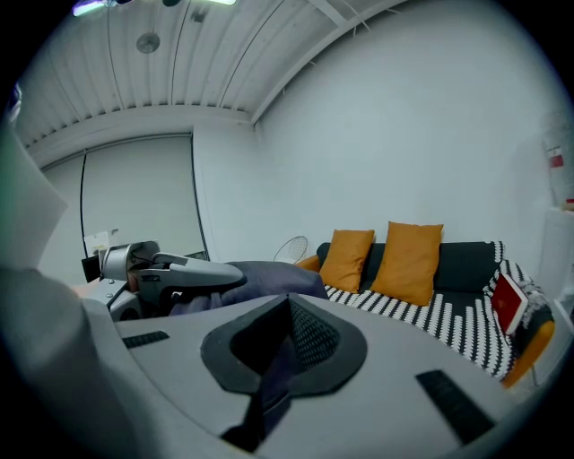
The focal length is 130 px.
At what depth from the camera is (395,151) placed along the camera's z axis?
77.0 centimetres

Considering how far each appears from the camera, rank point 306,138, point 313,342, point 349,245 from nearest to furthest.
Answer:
point 313,342, point 349,245, point 306,138

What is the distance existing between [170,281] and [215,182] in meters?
1.879

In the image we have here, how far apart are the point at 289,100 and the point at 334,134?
931 mm

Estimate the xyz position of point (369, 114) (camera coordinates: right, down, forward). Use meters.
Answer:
(0.664, -0.932, 0.825)

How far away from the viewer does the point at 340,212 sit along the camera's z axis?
1224mm

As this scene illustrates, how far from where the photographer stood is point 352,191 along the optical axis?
1.098 metres

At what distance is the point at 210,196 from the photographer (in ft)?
5.198

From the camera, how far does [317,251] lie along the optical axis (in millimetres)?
1427

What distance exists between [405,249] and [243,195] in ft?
6.217

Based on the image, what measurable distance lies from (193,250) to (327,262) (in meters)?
1.668

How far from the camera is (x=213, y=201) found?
1.611 meters

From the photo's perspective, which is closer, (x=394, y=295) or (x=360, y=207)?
(x=394, y=295)

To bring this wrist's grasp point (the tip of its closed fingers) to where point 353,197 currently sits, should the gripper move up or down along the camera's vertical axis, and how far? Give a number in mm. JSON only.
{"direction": "up", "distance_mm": 310}

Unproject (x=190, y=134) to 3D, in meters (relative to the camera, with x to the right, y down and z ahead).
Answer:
(-1.486, -1.403, 1.530)

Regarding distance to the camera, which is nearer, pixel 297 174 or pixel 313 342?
pixel 313 342

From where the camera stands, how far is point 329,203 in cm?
129.6

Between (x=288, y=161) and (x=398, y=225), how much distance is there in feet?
4.509

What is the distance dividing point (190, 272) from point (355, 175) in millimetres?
1251

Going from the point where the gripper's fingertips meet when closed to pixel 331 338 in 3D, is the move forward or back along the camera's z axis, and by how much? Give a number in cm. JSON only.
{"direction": "back", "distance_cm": 4.9}

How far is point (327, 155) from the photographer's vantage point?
47.55 inches

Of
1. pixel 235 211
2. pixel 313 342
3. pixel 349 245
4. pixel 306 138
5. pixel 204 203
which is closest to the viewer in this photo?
pixel 313 342

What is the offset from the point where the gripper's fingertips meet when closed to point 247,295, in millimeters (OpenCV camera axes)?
(-33, 13, 13)

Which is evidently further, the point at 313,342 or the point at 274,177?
the point at 274,177

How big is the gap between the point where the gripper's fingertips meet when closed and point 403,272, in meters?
0.902

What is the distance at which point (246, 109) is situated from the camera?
68.80 inches

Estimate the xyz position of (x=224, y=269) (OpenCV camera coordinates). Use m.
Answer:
(-0.066, 0.043, 0.127)
